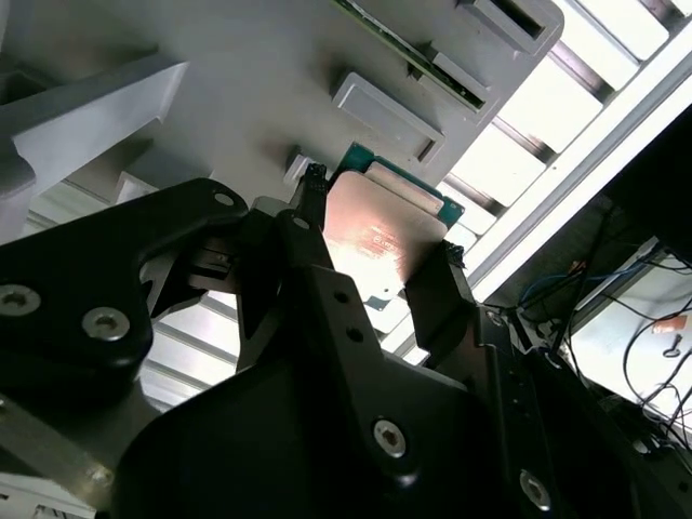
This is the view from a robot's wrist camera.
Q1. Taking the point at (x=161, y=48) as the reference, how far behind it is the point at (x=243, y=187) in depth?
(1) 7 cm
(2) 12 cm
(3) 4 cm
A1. (3)

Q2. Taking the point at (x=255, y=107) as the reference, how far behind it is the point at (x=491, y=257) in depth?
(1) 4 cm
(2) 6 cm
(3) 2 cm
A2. (2)

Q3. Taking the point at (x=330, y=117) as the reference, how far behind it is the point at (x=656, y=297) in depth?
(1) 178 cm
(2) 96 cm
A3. (2)

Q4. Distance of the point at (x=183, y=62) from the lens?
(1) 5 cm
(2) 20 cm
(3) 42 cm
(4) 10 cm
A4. (2)

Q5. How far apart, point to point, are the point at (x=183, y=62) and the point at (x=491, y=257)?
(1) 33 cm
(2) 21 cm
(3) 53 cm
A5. (2)

